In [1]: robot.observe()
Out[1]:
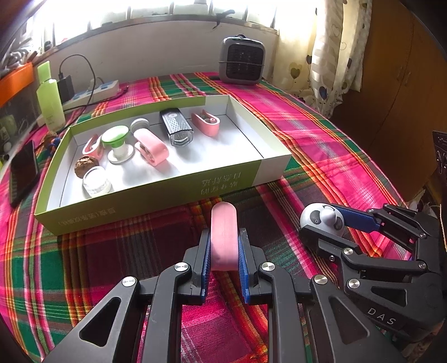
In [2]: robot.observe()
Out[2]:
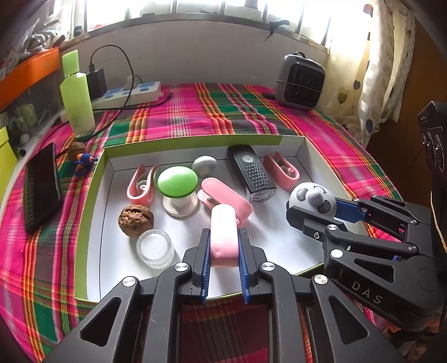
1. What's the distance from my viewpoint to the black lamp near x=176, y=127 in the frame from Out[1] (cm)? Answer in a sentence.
From the lens, the black lamp near x=176, y=127 in the frame from Out[1] is about 18 centimetres away.
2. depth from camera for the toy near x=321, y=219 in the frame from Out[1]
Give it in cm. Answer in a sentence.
From the lens, the toy near x=321, y=219 in the frame from Out[1] is about 13 centimetres away.
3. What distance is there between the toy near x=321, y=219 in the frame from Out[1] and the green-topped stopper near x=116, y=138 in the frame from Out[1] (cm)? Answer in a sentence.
The actual distance between the toy near x=321, y=219 in the frame from Out[1] and the green-topped stopper near x=116, y=138 in the frame from Out[1] is close to 21 centimetres.
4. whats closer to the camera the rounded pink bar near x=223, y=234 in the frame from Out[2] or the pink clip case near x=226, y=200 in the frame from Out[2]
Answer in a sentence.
Comparing how far the rounded pink bar near x=223, y=234 in the frame from Out[2] and the pink clip case near x=226, y=200 in the frame from Out[2] are from the camera, the nearer is the rounded pink bar.
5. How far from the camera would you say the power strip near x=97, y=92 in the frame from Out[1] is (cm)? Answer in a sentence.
In camera coordinates, the power strip near x=97, y=92 in the frame from Out[1] has a depth of 27 centimetres.
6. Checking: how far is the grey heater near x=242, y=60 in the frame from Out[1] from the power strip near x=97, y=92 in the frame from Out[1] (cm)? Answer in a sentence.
The actual distance between the grey heater near x=242, y=60 in the frame from Out[1] and the power strip near x=97, y=92 in the frame from Out[1] is close to 36 centimetres.
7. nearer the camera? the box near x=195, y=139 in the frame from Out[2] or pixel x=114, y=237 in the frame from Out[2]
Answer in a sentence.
Between the box near x=195, y=139 in the frame from Out[2] and pixel x=114, y=237 in the frame from Out[2], the one closer to the camera is pixel x=114, y=237 in the frame from Out[2].
